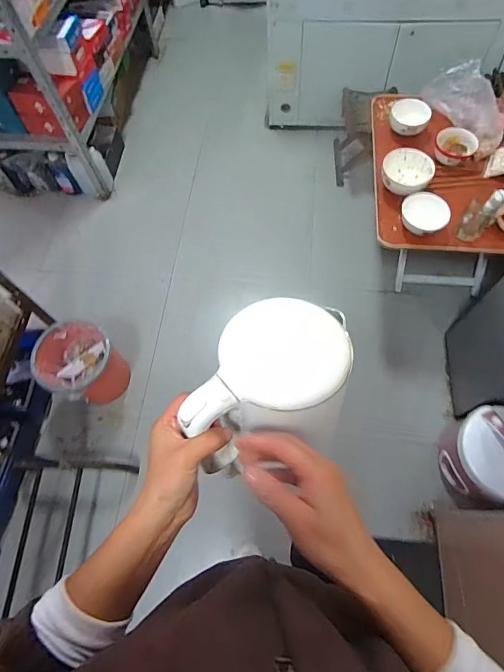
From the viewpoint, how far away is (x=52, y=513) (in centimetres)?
128.0

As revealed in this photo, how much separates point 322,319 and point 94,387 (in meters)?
1.203

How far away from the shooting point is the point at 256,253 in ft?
5.560

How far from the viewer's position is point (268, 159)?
191.9 cm

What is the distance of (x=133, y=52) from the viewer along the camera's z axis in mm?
2133

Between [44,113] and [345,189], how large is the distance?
1301 mm

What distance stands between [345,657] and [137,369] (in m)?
1.318

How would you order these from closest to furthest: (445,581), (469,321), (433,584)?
(445,581) → (433,584) → (469,321)

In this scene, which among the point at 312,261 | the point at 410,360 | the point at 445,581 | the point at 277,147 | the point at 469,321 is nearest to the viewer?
the point at 445,581

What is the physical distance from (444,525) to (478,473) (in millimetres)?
172

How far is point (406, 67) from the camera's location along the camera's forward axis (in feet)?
5.246

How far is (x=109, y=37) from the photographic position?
1.688 m

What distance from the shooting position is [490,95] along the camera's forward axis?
115.9 cm

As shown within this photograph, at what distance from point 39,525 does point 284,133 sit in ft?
6.521

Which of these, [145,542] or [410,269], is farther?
[410,269]

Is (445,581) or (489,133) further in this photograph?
(489,133)

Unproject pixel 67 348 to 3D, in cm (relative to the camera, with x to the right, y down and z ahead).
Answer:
(-60.9, 3.8, 129.3)

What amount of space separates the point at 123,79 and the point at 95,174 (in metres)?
0.660

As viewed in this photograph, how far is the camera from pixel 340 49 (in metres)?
1.612

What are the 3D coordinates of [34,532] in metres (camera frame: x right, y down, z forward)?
(-0.671, 0.606, 1.241)

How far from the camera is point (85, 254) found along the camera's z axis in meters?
1.704

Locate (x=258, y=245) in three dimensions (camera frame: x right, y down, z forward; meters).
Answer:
(0.030, -0.408, 1.712)

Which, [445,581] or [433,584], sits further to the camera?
[433,584]
